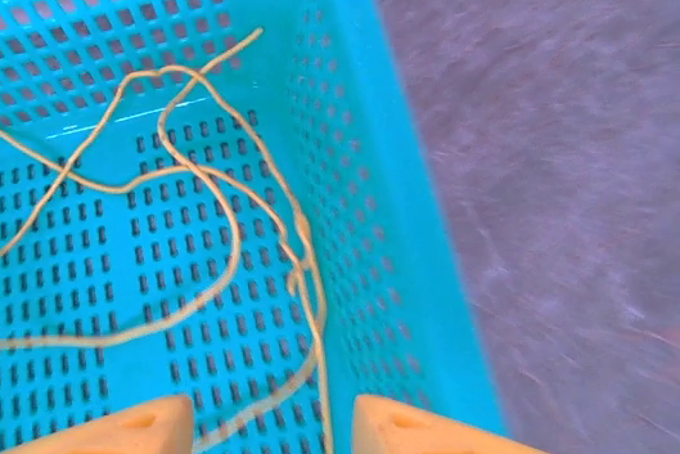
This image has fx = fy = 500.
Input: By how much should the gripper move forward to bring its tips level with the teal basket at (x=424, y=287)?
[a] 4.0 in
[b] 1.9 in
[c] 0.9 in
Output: b
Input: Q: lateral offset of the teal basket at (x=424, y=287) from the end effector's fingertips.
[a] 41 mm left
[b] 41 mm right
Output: b
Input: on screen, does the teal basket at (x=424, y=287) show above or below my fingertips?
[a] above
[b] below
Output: a
